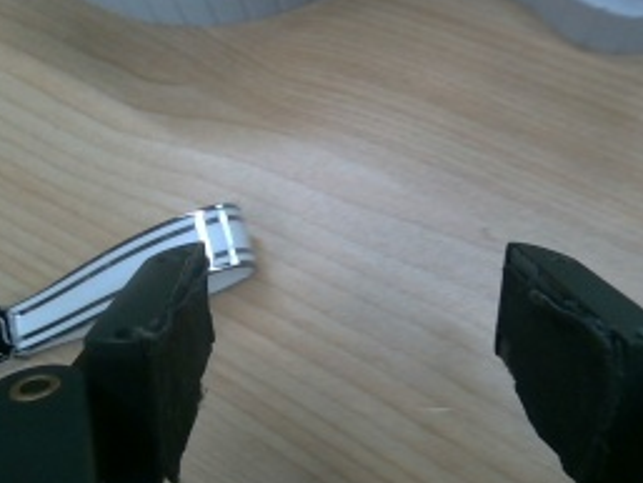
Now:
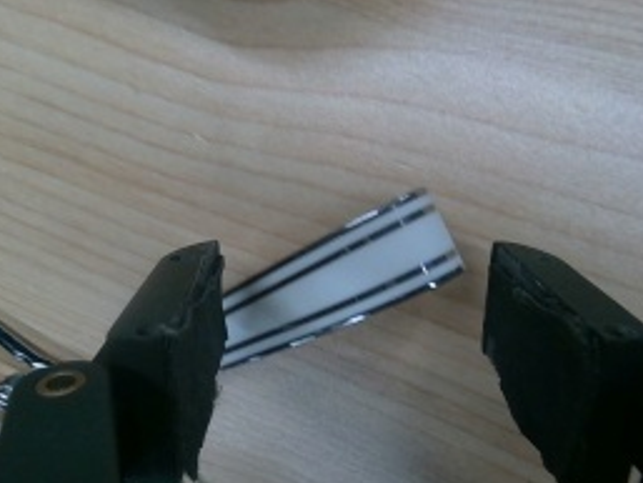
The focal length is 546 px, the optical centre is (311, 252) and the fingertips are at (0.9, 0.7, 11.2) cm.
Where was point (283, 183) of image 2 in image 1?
[147, 206]
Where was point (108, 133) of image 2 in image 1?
[25, 155]
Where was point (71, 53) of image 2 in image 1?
[14, 96]
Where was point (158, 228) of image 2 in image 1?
[44, 229]
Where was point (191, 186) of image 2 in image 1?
[78, 200]
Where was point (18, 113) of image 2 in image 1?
out of view
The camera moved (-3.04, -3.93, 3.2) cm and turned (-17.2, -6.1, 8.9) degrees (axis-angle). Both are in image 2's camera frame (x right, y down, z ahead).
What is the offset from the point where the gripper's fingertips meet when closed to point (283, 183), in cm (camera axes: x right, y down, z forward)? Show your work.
In image 1: (147, 206)
Lens distortion: small
Without the rotation = (147, 206) rotated by (17.2, 6.1, -8.9) degrees = (182, 59)
Shift in y = 59 - 183 = -124 px
Pixels from centre = 59 - 252 = -193 px
Depth = (focal length * move down - pixels from centre * move ahead) / shift = (546 * (-3.93) - (-193) * 3.2) / (-124) = (-2145.78 - (-617.6)) / (-124) = -1528.18 / (-124) = 12.3 cm
Right of the camera = (x - centre x) * depth / focal length = (283 - 311) * 12.3 / 546 = -0.6 cm
Down from the camera = (y - centre y) * depth / focal length = (183 - 252) * 12.3 / 546 = -1.6 cm
Offset = (right, down, depth) - fingertips = (-0.6, -1.6, 12.3) - (0.9, 0.7, 11.2) = (-1.5, -2.3, 1.1) cm
Between the fingers? no
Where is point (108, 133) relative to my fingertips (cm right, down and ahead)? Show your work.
In image 1: (25, 155)
Lens distortion: small
Without the rotation = (25, 155) rotated by (17.2, 6.1, -8.9) degrees = (49, 27)
Shift in y = 27 - 133 = -106 px
Pixels from centre = 27 - 252 = -225 px
Depth = (focal length * move down - pixels from centre * move ahead) / shift = (546 * (-3.93) - (-225) * 3.2) / (-106) = (-2145.78 - (-720)) / (-106) = -1425.78 / (-106) = 13.5 cm
Right of the camera = (x - centre x) * depth / focal length = (108 - 311) * 13.5 / 546 = -5.0 cm
Down from the camera = (y - centre y) * depth / focal length = (133 - 252) * 13.5 / 546 = -2.9 cm
Offset = (right, down, depth) - fingertips = (-5.0, -2.9, 13.5) - (0.9, 0.7, 11.2) = (-5.9, -3.6, 2.3) cm
Between the fingers? no
